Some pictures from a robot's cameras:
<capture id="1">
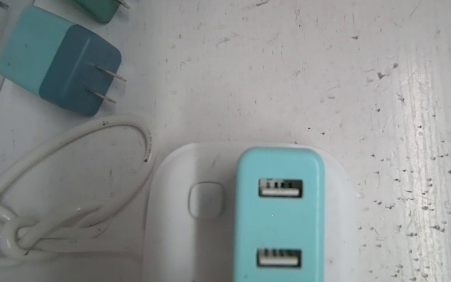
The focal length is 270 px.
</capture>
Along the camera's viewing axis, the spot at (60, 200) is 0.180 m out.
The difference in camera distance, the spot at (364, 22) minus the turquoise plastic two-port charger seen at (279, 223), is 0.073 m.
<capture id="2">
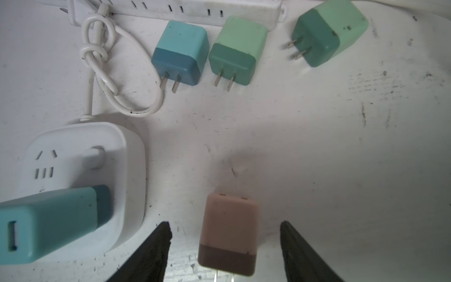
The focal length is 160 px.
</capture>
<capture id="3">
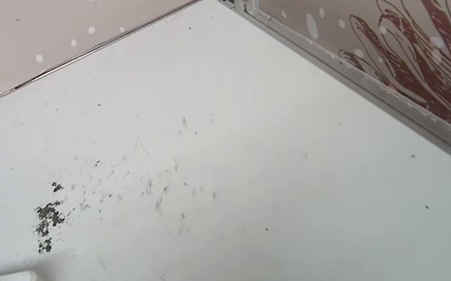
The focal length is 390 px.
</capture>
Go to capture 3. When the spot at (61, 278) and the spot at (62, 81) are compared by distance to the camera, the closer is the spot at (61, 278).
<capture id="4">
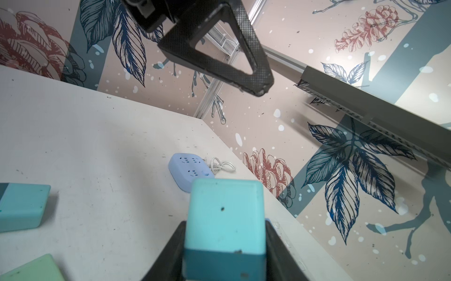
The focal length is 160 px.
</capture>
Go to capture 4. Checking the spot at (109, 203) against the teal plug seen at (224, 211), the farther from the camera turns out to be the spot at (109, 203).
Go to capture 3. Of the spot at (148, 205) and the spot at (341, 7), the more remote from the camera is the spot at (341, 7).
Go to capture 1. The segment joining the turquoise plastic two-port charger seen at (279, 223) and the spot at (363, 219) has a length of 0.089 m.
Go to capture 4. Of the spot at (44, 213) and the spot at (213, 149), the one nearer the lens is the spot at (44, 213).
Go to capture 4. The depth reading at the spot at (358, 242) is 0.479 m.
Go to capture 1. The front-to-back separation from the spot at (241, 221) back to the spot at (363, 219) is 0.060 m.
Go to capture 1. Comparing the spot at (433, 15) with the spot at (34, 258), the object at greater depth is the spot at (34, 258).
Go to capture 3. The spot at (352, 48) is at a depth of 0.444 m.
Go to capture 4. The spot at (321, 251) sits 0.468 m from the camera.
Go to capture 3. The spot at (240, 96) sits 0.382 m from the camera.
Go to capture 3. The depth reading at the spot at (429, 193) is 0.291 m.
